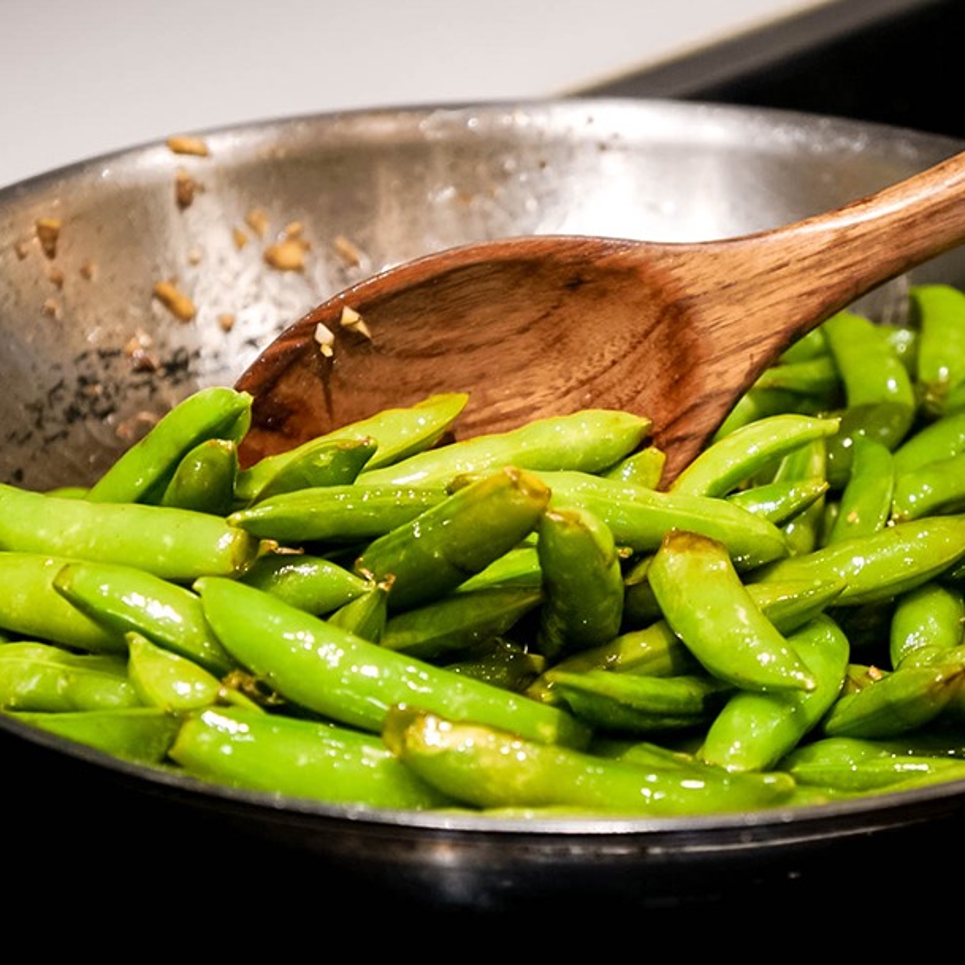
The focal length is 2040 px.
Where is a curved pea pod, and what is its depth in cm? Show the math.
Pixel: (561, 772)
Endpoints: (387, 743), (786, 800)
Span in the image = √((786 - 387)² + (800 - 743)²) = 403 px
Physical span ≈ 7.2 cm
Depth = focal length · physical span / span in the image = 2040 · 7.2 / 403 = 36.4 cm
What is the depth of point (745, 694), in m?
0.41
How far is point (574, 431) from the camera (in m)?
0.47
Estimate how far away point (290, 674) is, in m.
0.39
